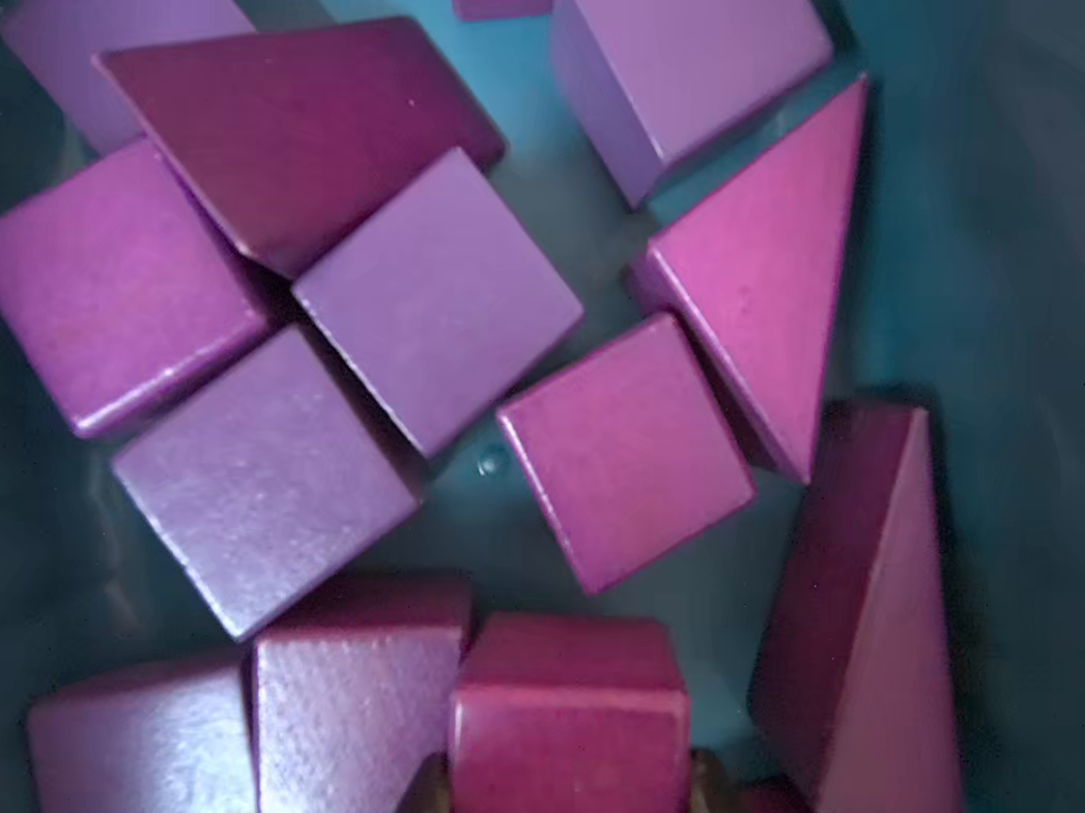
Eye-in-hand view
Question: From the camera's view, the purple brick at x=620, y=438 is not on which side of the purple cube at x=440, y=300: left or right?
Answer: Left

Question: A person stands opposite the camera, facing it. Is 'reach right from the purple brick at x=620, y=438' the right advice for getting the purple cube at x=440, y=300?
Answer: Yes

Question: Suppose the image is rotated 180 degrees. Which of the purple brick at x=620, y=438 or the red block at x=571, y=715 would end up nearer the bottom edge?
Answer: The purple brick

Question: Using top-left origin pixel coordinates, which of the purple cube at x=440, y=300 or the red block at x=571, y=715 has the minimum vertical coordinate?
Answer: The purple cube

